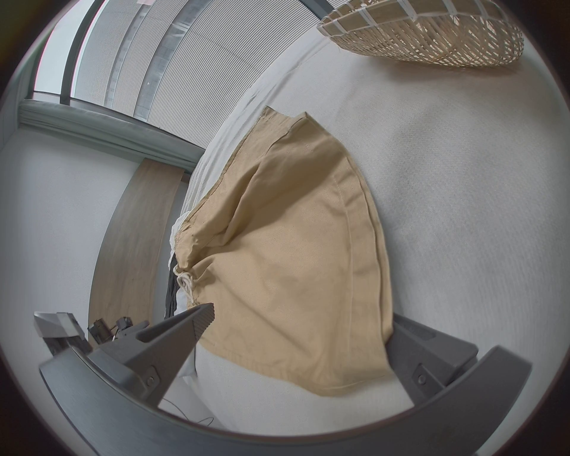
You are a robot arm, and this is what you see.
Can you tell how far pixel (x=205, y=310) is from the camera? [centimetres]
The range from the camera to pixel (x=205, y=310) is 7.8 cm.
Of pixel (x=308, y=105) and pixel (x=376, y=115), which has the smaller depth?
Pixel (x=308, y=105) and pixel (x=376, y=115) differ in depth, and the closer of them is pixel (x=376, y=115).
Please report the distance between the lens and pixel (x=404, y=177). [centimetres]
Pixel (x=404, y=177) appears at a camera distance of 8.4 cm.
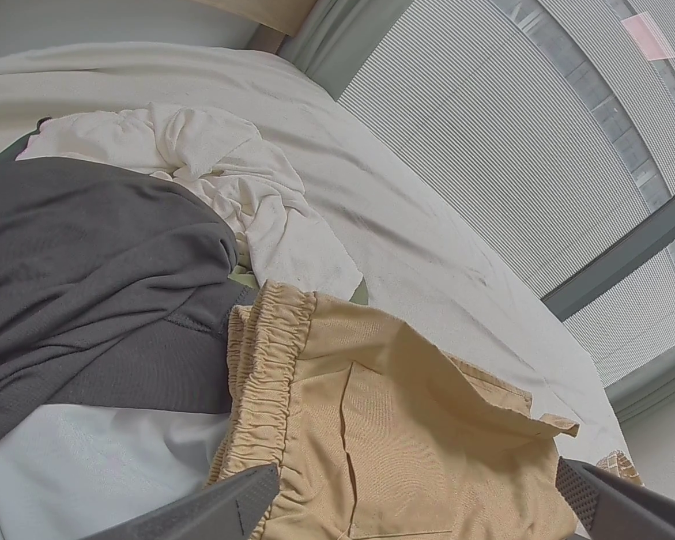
Can you tell how far pixel (x=336, y=257) is from the camera? [centimetres]
The range from the camera to pixel (x=336, y=257) is 32.1 cm.
Of pixel (x=204, y=152) and pixel (x=336, y=302), which has the smaller depth?
Pixel (x=204, y=152) and pixel (x=336, y=302) differ in depth, and the closer of them is pixel (x=336, y=302).
Please report the distance between the lens and pixel (x=367, y=52). [centimetres]
Pixel (x=367, y=52) appears at a camera distance of 92.7 cm.
